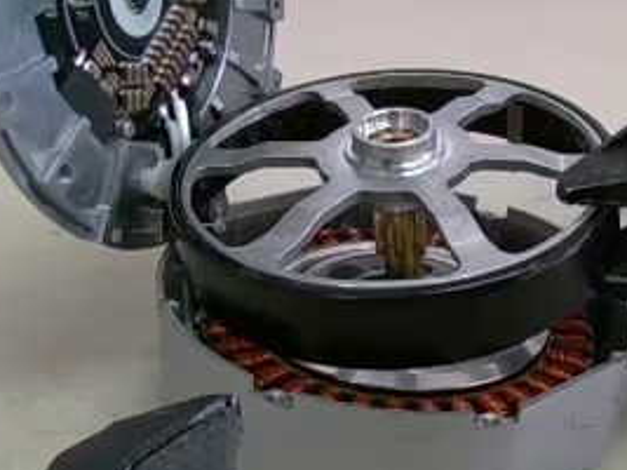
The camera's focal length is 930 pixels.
| the spot at pixel (437,111) depth estimate (inches) | 7.8 |
| the spot at pixel (625,144) depth estimate (inches) | 6.4 |
| range to the spot at pixel (353,398) (inches) | 6.1 |
